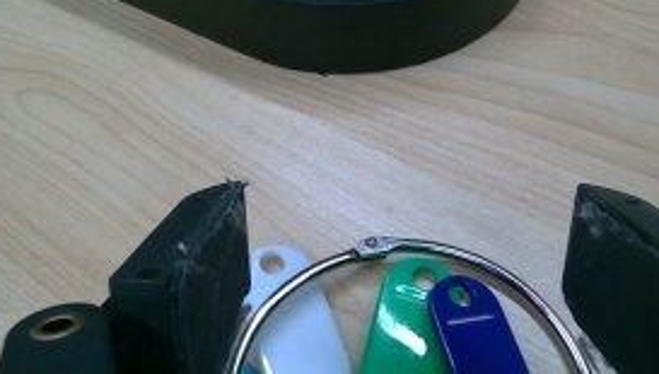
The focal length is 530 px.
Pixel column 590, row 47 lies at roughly 187 millimeters from the camera.
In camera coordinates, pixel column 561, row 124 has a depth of 169 millimeters.
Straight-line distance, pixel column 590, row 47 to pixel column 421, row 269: 112 millimeters.
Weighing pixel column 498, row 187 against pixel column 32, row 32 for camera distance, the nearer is pixel column 498, row 187.
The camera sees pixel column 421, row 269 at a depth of 142 millimeters.
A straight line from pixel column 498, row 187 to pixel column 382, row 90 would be 54 millimeters long.
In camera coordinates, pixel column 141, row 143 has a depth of 181 millimeters.
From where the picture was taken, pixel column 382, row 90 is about 184 millimeters away.
